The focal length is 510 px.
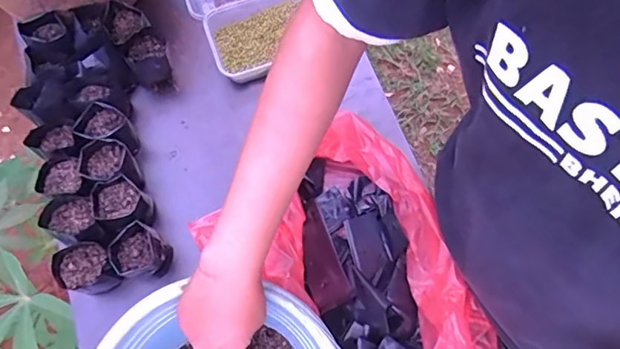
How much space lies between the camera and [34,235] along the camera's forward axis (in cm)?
96.0

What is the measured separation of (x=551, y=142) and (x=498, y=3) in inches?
3.45

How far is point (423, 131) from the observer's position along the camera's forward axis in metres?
1.523

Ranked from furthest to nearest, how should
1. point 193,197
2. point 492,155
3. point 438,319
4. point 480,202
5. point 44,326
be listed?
point 44,326, point 193,197, point 438,319, point 480,202, point 492,155

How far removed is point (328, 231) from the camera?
672mm

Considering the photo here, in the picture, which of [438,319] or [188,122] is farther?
[188,122]

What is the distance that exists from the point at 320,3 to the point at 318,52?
0.039 meters

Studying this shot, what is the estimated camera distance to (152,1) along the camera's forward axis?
812mm

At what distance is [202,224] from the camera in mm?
641

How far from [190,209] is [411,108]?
0.998 metres

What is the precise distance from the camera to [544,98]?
11.36 inches

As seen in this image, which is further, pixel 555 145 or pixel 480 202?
pixel 480 202

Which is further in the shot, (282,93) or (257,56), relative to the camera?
(257,56)

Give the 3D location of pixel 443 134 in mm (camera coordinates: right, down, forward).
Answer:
(397, -118, 1504)

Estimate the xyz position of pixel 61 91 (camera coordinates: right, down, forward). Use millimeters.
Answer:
(-334, -111, 680)

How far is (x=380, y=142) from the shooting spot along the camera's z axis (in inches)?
25.67

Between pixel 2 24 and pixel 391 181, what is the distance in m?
1.455

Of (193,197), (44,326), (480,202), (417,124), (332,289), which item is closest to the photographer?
(480,202)

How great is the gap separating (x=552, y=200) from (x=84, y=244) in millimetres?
529

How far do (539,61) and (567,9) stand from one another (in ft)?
0.109

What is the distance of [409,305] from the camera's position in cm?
62.2

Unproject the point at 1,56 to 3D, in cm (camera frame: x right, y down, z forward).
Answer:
(-95.1, -36.2, 155.9)

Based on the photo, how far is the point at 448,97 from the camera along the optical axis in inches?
59.92
